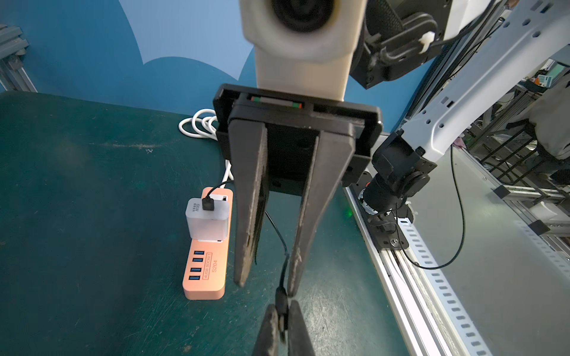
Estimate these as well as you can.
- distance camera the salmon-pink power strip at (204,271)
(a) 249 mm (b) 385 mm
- a
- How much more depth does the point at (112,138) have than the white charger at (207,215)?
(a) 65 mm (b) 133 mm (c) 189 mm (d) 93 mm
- b
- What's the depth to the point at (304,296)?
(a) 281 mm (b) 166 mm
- a
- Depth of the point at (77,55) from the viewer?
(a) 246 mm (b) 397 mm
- b
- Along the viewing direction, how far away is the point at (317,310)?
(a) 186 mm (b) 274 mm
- b
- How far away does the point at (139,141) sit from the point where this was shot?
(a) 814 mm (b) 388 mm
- b
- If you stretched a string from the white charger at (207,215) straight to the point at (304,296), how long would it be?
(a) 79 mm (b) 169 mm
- b
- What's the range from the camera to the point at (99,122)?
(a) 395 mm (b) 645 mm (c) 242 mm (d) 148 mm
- a
